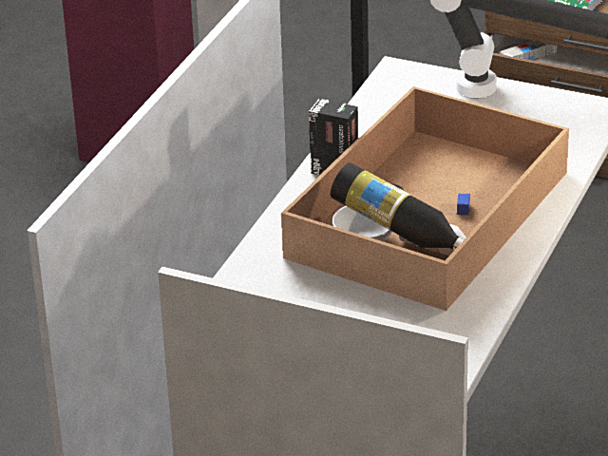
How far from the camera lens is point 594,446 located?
5.272 m

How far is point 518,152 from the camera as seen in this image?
482.2 cm

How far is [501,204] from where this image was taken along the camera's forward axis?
4.480 meters

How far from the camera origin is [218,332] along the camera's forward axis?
4.263m

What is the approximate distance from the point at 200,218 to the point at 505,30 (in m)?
1.579

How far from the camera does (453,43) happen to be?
697.9cm

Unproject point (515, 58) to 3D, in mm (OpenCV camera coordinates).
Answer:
(630, -505, 6224)

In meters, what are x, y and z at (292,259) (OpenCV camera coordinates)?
(-0.026, 0.069, 4.531)

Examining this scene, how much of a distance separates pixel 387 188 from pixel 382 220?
0.070 m

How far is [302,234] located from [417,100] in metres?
0.592

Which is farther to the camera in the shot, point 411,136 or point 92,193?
point 411,136

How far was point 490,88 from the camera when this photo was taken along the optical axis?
5.065 meters

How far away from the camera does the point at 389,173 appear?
4.804 meters

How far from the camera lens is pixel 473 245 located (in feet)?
14.450

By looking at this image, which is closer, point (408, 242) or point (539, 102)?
point (408, 242)

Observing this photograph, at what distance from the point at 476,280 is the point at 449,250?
94mm

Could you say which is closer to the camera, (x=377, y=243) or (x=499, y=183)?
(x=377, y=243)

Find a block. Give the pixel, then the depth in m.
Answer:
(463, 203), 4.639 m
